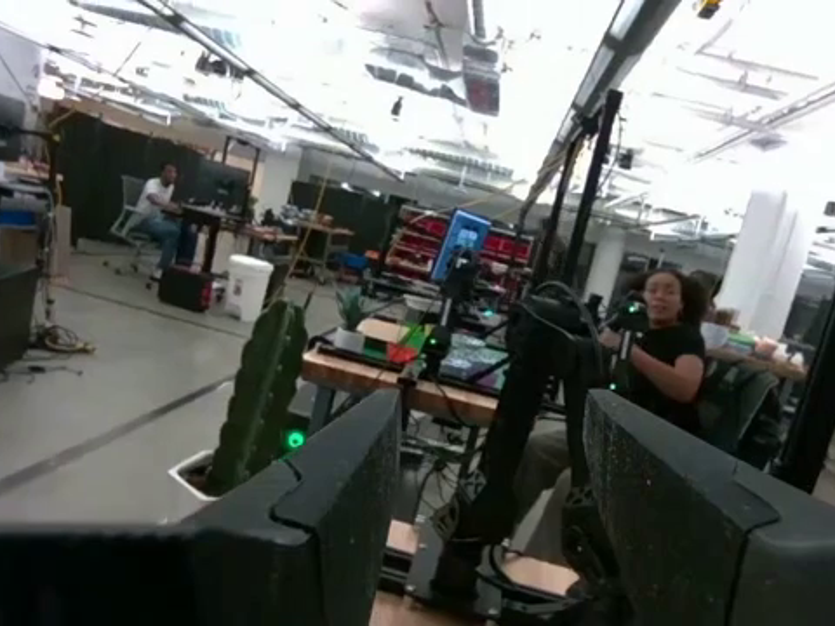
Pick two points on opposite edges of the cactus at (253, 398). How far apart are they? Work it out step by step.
Real size ≈ 6.2 cm
Edges: (233, 393), (287, 408)
Size in pixels = sqrt((287 - 233)^2 + (408 - 393)^2) = 56 px
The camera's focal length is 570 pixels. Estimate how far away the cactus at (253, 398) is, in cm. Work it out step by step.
Depth = focal length * real size / size in pixels = 570 * 6.2 / 56 = 63.1 cm
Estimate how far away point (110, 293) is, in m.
5.490
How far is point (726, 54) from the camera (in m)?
4.051
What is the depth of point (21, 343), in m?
3.459
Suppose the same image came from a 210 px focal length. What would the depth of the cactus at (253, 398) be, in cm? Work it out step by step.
Depth = focal length * real size / size in pixels = 210 * 6.2 / 56 = 23.2 cm
